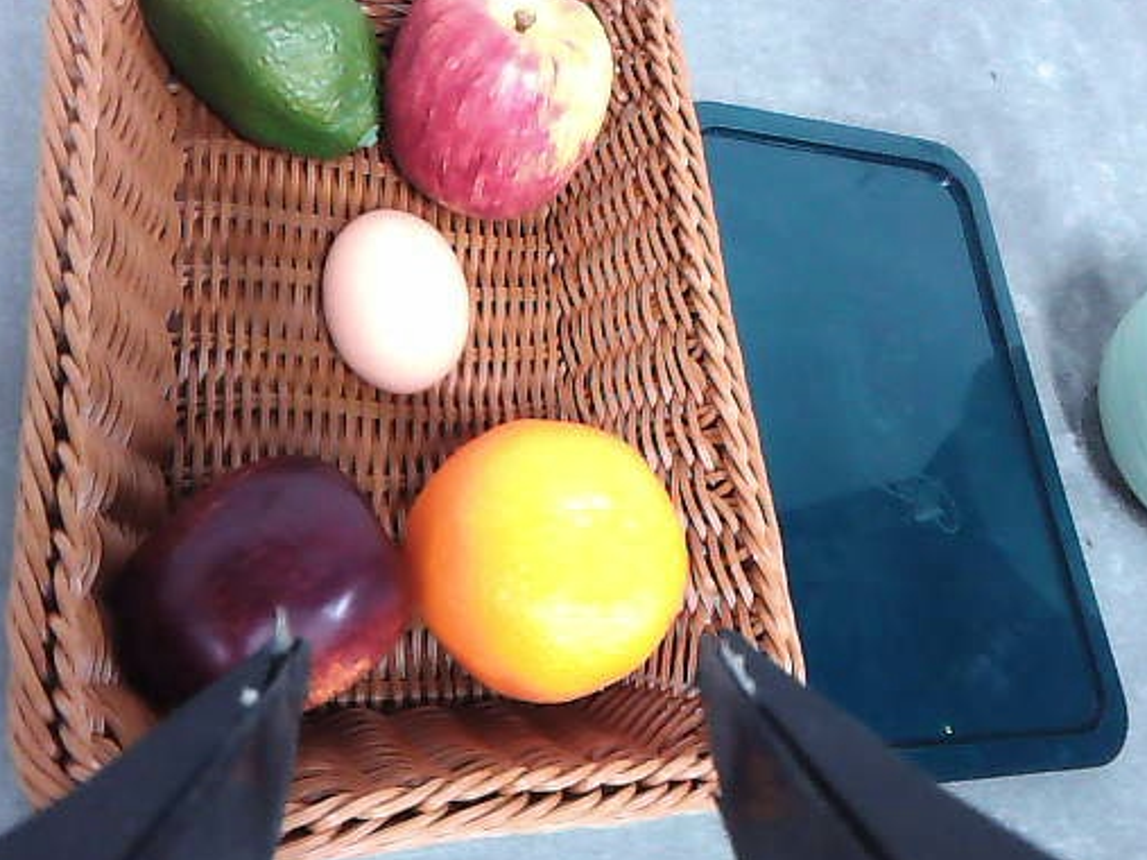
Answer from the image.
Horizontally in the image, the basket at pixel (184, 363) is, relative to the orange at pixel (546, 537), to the left.
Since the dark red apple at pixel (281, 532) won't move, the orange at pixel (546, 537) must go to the left in the image to meet it.
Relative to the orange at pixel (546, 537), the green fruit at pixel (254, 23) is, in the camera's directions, 8.3 cm left, 14.3 cm up and 3.8 cm forward.
